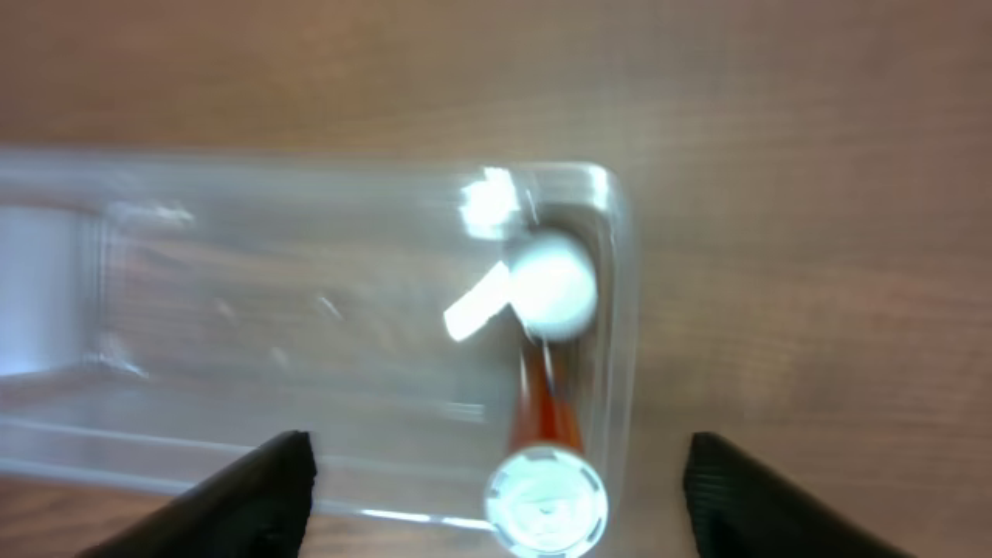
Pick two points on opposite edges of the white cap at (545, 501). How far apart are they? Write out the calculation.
True size ≈ 3.6 cm
Opposite edges: (485, 501), (606, 501)
Apparent size = 606 − 485 = 121 px
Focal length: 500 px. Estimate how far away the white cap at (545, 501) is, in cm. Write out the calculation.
Depth = focal length × true size ÷ apparent size = 500 × 3.6 ÷ 121 = 14.9 cm
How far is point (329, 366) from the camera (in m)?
0.302
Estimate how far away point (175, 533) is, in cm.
5.9
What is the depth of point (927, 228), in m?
0.258
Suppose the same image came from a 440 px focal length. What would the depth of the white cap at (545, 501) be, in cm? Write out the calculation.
Depth = focal length × true size ÷ apparent size = 440 × 3.6 ÷ 121 = 13.1 cm
